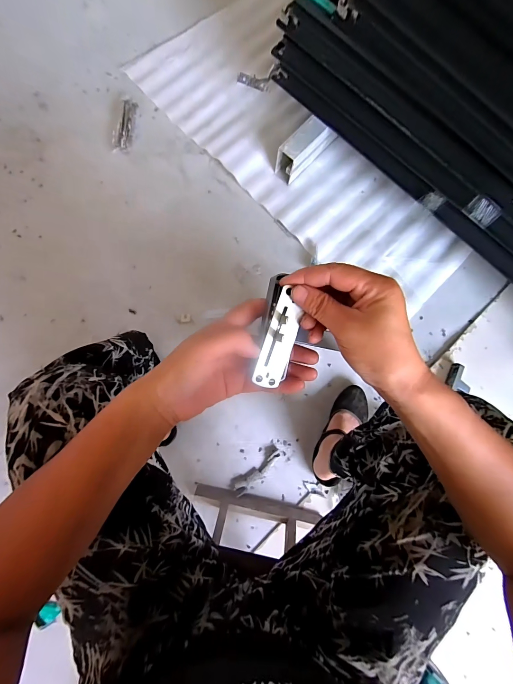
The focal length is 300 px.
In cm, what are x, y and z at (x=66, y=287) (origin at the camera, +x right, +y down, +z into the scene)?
(-51.0, -14.6, 80.9)

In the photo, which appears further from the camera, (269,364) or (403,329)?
(269,364)

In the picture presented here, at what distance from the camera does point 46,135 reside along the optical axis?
34.47 inches

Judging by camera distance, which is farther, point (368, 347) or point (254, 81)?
point (254, 81)

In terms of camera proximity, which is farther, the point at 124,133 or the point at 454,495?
the point at 124,133

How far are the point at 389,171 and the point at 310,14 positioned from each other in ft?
1.24

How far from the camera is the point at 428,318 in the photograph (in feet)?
2.86

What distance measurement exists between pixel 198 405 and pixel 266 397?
1.740 ft

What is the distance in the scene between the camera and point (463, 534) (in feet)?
0.97

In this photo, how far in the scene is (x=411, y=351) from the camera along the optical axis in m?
0.23

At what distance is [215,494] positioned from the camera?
0.74 meters

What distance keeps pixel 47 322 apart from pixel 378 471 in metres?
0.85

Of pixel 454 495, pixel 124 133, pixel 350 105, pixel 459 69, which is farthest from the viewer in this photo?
pixel 124 133

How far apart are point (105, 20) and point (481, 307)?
142.9cm

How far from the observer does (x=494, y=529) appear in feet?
0.84

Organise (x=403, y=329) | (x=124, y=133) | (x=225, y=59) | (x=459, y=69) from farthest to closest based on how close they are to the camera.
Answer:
(x=225, y=59)
(x=124, y=133)
(x=459, y=69)
(x=403, y=329)

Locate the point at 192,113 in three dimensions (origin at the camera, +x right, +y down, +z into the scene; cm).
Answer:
(-19.5, -69.7, 92.0)

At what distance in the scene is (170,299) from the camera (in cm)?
84.3

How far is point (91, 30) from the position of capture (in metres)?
0.92

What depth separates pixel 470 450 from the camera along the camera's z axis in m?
0.24

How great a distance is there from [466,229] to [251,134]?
649 mm

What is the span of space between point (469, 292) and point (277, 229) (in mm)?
587

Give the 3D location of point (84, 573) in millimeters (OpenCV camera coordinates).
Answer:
(-167, 225, 292)
